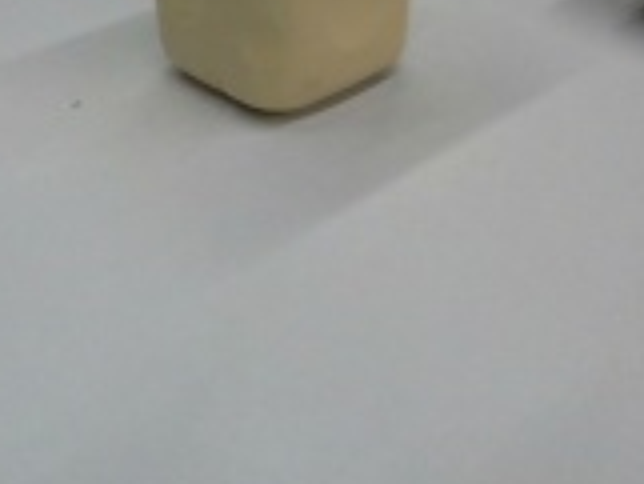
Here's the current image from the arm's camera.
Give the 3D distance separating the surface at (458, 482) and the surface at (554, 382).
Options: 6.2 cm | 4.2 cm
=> 4.2 cm
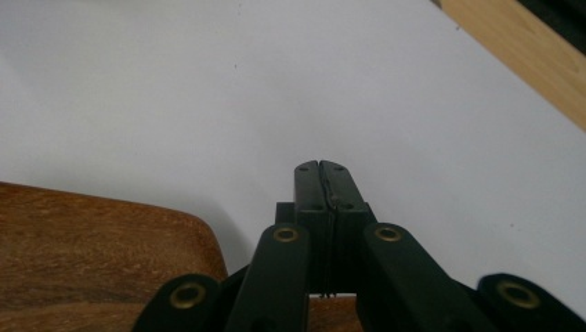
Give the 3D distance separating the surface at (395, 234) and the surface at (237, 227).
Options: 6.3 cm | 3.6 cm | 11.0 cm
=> 11.0 cm
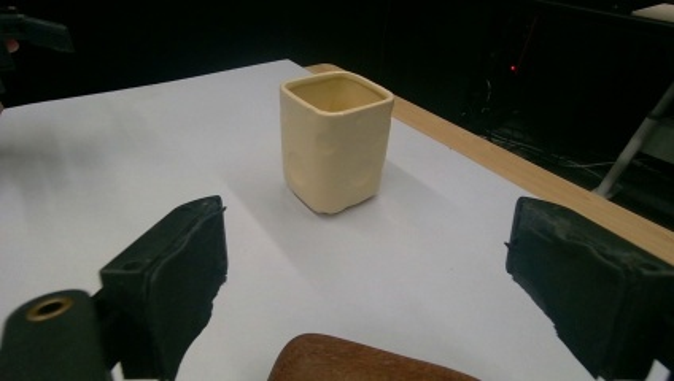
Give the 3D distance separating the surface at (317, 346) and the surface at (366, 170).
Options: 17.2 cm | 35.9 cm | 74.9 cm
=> 17.2 cm
